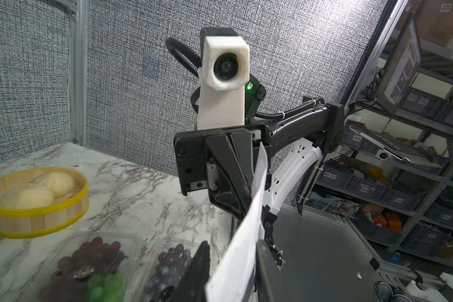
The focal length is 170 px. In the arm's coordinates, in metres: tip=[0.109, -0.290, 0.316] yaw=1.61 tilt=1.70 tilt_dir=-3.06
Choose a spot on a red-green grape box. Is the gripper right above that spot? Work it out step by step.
Red-green grape box: pixel (88, 260)
Where the gripper would land: (229, 248)
Offset right in the image ≈ -0.174 m
Offset up in the image ≈ 0.139 m (measured in the arm's xy plane; from this camera angle, the point appears below the landing spot)
Image right, in the arm's axes = (cos(yaw), sin(yaw)) = (cos(1.61), sin(1.61)) = (-0.039, 0.999)
Image up, in the arm's axes = (-sin(yaw), cos(yaw)) = (-0.999, -0.039)
Move = offset right · image right + offset up · image up = -0.174 · (-0.039, 0.999) + 0.139 · (-0.999, -0.039) = (-0.132, -0.179) m
New position = tip + move = (0.109, -0.290) + (-0.132, -0.179) = (-0.023, -0.469) m
Distance to move = √((-0.132)² + (-0.179)²) = 0.222 m
Lined up (within 0.02 m)? 0.222 ≥ 0.02, so no
